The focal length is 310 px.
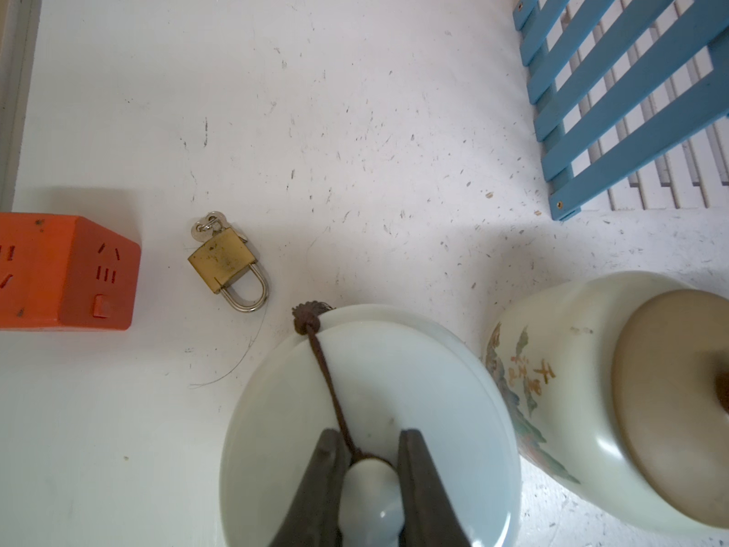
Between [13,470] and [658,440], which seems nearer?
[658,440]

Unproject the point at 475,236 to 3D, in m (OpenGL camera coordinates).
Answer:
(0.093, 0.029, -0.252)

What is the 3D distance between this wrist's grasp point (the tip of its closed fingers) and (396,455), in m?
0.009

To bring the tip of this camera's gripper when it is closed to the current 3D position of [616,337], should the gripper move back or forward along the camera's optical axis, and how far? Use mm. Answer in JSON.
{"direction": "forward", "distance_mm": 48}

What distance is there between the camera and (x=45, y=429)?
204mm

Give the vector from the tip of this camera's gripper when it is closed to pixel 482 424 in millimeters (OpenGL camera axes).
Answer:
(38, 1, -10)

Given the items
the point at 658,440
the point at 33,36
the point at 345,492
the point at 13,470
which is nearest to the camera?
the point at 345,492

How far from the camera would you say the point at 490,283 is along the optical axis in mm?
246

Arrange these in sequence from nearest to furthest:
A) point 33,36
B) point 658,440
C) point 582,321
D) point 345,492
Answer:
point 345,492, point 658,440, point 582,321, point 33,36

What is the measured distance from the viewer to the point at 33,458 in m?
0.20

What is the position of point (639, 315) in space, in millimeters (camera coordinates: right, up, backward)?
(131, -19, -142)

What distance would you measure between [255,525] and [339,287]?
152 mm

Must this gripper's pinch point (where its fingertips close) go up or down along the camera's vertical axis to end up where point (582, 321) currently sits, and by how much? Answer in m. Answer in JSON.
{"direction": "up", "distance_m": 0.027}

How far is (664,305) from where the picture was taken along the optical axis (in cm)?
14.2

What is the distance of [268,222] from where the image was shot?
241 mm

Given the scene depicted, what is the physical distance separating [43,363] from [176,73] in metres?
0.23

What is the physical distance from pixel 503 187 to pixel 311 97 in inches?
7.17

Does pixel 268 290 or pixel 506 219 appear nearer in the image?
pixel 268 290

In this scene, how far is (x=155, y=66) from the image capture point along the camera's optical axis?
25.9cm

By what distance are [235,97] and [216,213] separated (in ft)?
0.32

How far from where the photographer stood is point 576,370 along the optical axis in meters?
0.15

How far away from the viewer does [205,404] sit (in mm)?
214

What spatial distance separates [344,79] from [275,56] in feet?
0.20

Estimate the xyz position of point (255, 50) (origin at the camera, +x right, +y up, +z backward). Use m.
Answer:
(-0.095, 0.183, -0.269)

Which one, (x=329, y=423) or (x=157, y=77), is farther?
(x=157, y=77)

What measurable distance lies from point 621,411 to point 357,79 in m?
0.29

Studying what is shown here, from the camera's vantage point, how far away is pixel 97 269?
0.619 feet
